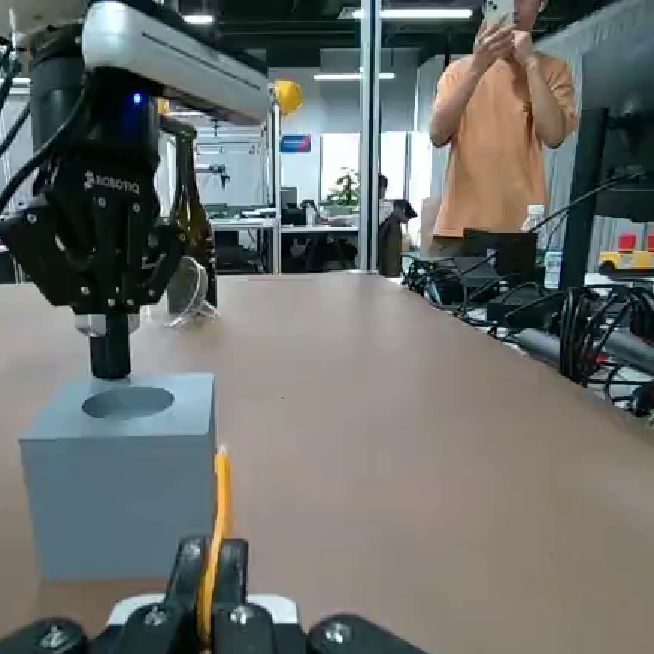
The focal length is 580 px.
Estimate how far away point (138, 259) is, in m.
0.350
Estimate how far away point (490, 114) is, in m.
1.889
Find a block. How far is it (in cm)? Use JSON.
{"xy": [117, 451], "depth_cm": 26.9}
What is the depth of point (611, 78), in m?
1.034
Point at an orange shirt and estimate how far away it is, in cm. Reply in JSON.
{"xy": [494, 167], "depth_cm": 192.6}
